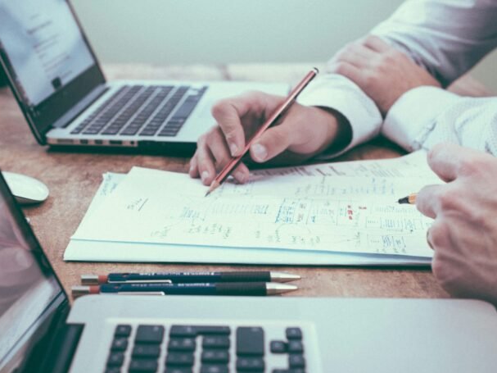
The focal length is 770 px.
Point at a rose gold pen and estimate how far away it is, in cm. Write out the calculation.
Pixel: (262, 129)
Edges: (205, 195), (316, 69)
Span in pixels = √((316 − 205)² + (195 − 69)²) = 168 px
Physical span ≈ 14.0 cm
Depth = focal length × physical span / span in pixels = 770 × 14.0 / 168 = 64.2 cm
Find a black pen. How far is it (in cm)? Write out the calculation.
Pixel: (187, 288)
Edges: (73, 288), (295, 288)
Span in pixels = 295 − 73 = 222 px
Physical span ≈ 14.0 cm
Depth = focal length × physical span / span in pixels = 770 × 14.0 / 222 = 48.6 cm
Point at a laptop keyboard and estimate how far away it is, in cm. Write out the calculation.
Pixel: (142, 111)
Edges: (71, 131), (205, 90)
Span in pixels = √((205 − 71)² + (131 − 90)²) = 140 px
Physical span ≈ 13.7 cm
Depth = focal length × physical span / span in pixels = 770 × 13.7 / 140 = 75.3 cm
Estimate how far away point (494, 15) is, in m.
0.824
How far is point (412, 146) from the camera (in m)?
0.683
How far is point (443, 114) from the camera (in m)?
0.673
